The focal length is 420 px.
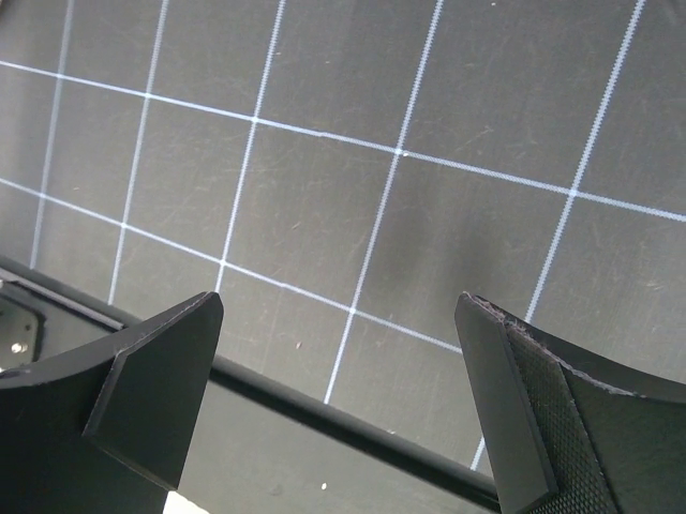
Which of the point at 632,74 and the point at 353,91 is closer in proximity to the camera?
the point at 632,74

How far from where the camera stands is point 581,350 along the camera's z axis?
0.099 metres

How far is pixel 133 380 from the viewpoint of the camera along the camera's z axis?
89 mm

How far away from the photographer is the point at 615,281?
0.227m

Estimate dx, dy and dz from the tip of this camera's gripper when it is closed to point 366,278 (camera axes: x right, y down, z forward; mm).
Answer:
(17, -3, 129)

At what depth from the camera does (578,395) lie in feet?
0.248

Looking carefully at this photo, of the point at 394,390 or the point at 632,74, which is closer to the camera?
the point at 632,74

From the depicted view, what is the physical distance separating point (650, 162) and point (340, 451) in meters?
0.258

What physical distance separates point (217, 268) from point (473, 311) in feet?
0.748

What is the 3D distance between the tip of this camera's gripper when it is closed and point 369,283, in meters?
0.130

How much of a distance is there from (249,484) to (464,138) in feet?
0.962

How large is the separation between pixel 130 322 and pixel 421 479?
0.862ft

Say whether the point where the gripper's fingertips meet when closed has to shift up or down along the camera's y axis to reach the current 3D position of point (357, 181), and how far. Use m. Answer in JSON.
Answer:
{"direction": "up", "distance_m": 0.067}

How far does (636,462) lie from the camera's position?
0.199 feet

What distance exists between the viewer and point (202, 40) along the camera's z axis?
0.312 meters

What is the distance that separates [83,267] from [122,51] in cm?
18.7

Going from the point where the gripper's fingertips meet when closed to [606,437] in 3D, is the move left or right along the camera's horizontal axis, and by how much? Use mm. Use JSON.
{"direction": "right", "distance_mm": 45}

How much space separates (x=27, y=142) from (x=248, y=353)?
29.6 cm

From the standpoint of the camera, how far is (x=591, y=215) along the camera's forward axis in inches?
9.02

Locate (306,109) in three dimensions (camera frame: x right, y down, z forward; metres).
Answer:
(-0.026, -0.100, 0.286)

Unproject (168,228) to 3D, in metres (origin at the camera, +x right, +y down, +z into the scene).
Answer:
(-0.141, -0.022, 0.335)

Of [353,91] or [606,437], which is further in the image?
[353,91]

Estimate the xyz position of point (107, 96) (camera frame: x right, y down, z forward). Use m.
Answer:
(-0.199, -0.134, 0.349)

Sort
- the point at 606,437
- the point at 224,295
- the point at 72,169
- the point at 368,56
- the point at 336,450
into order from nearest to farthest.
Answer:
the point at 606,437, the point at 368,56, the point at 336,450, the point at 224,295, the point at 72,169

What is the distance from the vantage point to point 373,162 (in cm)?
27.1

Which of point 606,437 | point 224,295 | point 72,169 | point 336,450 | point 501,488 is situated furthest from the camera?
point 72,169

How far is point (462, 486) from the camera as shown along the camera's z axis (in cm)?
26.3
